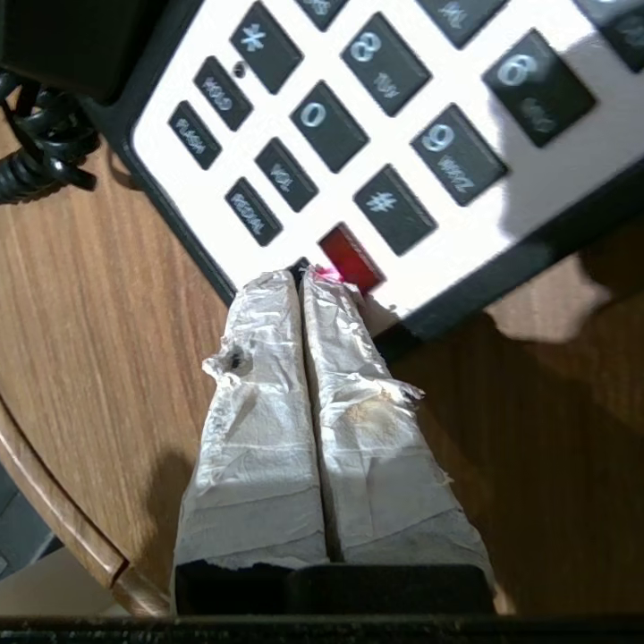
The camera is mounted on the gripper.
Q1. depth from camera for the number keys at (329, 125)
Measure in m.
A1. Around 0.107 meters.

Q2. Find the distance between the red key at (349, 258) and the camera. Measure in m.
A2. Around 0.116 meters.

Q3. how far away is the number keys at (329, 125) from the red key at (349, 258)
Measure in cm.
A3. Around 2.6 centimeters.

